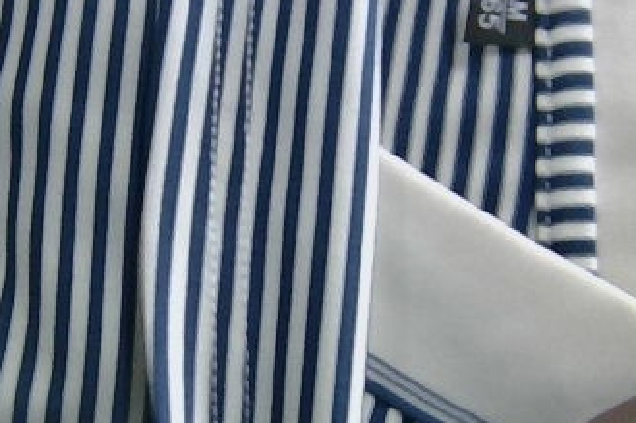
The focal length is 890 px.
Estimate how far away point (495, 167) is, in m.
0.178
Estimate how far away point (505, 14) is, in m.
0.180
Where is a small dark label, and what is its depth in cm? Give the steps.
Position in the image: (501, 4)
Edges: (470, 8), (533, 19)
Size in pixels = √((533 - 470)² + (19 - 8)²) = 64 px
Actual size ≈ 1.3 cm
Depth = focal length × actual size / size in pixels = 890 × 1.3 / 64 = 18.1 cm
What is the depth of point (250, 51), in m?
0.177
